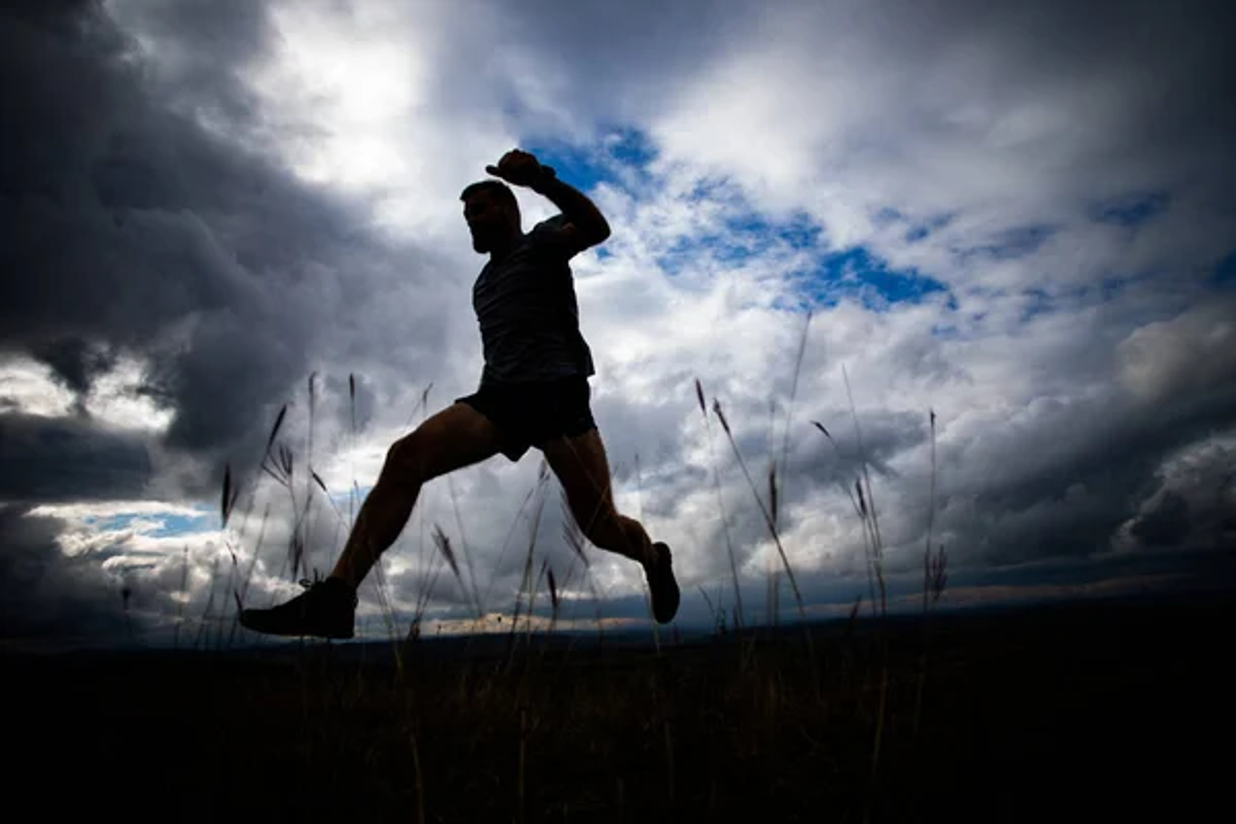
Measured in 3D, the distance from the man's left shoe located at x=664, y=584 to the running man silhouette located at x=501, y=400 is 0.89 meters.
In terms of distance to the camera, between the man's right shoe located at x=310, y=612 and the man's left shoe located at x=664, y=584 the larger belongs to the man's left shoe.
The scene depth at the running man silhouette is 2.31 meters.
End to end, the man's right shoe located at x=310, y=612 spans about 0.30 meters.
